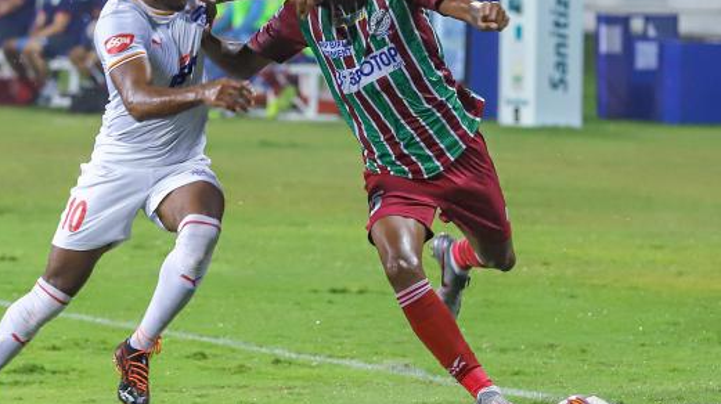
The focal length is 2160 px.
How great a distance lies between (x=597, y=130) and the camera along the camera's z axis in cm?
2369

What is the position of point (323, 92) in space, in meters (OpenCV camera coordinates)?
(-0.46, -1.35, 26.55)

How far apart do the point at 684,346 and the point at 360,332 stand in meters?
1.57

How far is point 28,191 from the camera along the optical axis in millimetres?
17168

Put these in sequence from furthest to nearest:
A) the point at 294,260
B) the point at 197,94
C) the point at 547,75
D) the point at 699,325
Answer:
the point at 547,75, the point at 294,260, the point at 699,325, the point at 197,94

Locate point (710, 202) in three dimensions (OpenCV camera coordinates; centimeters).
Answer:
(271, 1, 1671)

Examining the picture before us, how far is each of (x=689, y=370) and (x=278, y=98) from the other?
17.1 m

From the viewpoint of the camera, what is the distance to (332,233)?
14.6m

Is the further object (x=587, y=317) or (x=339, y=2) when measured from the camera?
(x=587, y=317)

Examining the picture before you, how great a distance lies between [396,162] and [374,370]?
1549mm

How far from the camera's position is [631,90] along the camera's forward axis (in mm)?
25531

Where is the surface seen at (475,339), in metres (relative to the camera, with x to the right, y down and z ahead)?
(0.55, 0.66, 10.29)

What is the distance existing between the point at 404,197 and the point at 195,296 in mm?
3788

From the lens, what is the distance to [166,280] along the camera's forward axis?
7.92m

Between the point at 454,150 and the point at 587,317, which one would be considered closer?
the point at 454,150

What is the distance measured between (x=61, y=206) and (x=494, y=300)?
5346mm

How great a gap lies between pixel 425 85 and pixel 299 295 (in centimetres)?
388

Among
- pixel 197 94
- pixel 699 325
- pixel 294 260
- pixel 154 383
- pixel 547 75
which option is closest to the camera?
pixel 197 94

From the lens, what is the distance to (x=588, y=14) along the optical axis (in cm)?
4451

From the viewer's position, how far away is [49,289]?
7940 millimetres

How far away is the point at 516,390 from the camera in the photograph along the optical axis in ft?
29.1

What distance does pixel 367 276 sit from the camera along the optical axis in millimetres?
12629

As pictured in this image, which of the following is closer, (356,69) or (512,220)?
(356,69)
